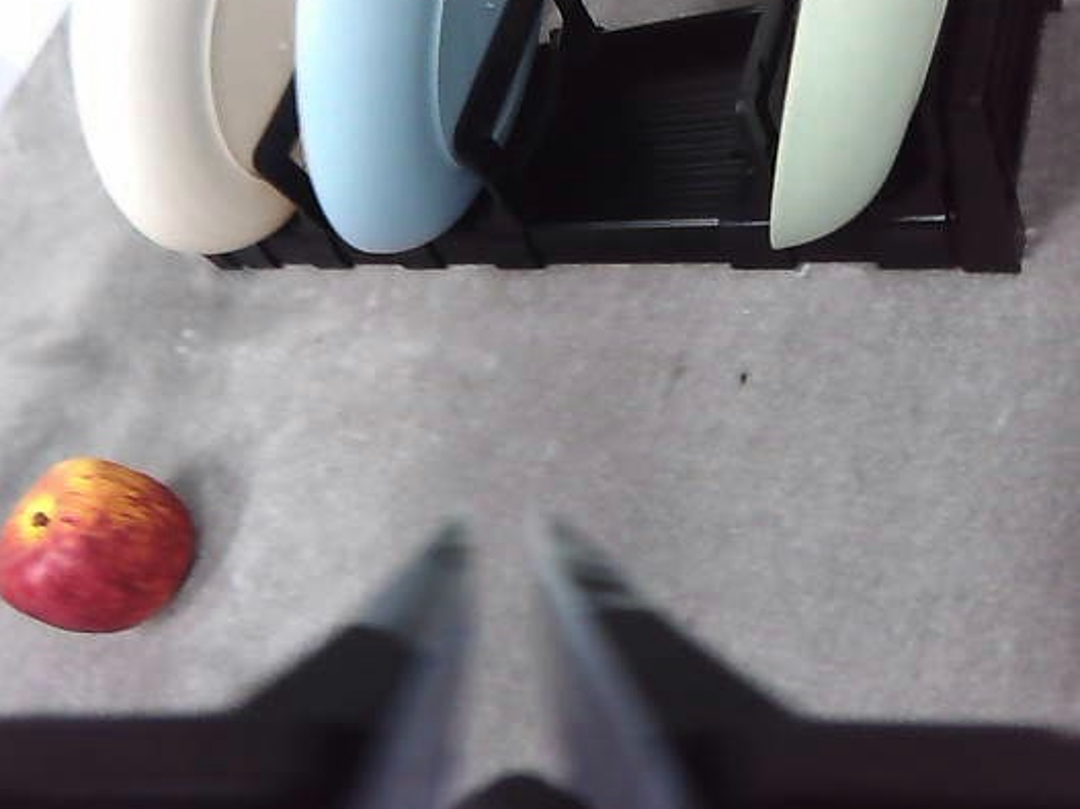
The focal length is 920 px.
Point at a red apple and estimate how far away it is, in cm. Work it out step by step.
Location: (95, 543)
Opposite edges: (12, 508), (179, 591)
Apparent span = sqrt((179 - 12)^2 + (591 - 508)^2) = 186 px
Physical span: about 7.7 cm
Depth = focal length * physical span / apparent span = 920 * 7.7 / 186 = 38.1 cm
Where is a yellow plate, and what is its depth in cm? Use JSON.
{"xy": [162, 56], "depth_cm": 34.5}
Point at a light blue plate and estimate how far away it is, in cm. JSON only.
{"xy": [388, 56], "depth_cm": 27.5}
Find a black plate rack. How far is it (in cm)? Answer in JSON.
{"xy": [654, 138], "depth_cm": 38.7}
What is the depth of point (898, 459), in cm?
27.6
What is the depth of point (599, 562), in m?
0.31
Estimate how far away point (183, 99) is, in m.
0.36
